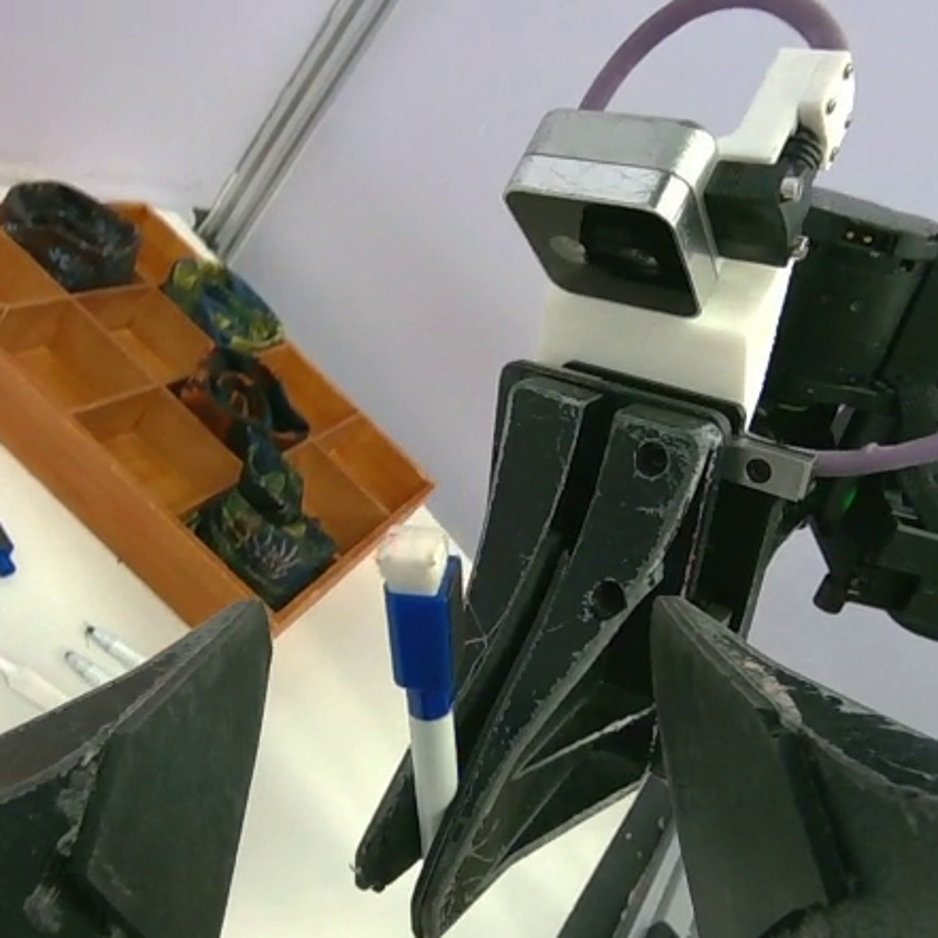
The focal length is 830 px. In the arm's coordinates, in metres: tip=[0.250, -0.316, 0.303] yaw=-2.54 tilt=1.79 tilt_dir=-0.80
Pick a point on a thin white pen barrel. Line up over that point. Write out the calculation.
Thin white pen barrel: at (430, 734)
Going straight down, the gripper lands at: (445, 628)
Error right in the image ~ 0.013 m
Error up in the image ~ -0.002 m
Image right, in the arm's axes = (cos(yaw), sin(yaw)) = (cos(-2.54), sin(-2.54)) = (-0.824, -0.566)
Image up, in the arm's axes = (-sin(yaw), cos(yaw)) = (0.566, -0.824)
Move = error right * image right + error up * image up = 0.013 * (-0.824, -0.566) + (-0.002) * (0.566, -0.824) = (-0.012, -0.006) m
New position = tip + move = (0.250, -0.316) + (-0.012, -0.006) = (0.238, -0.322) m
Distance to move = sqrt((-0.012)**2 + (-0.006)**2) = 0.013 m
Lined up to begin with (within 0.02 m)? 0.013 < 0.02, so yes
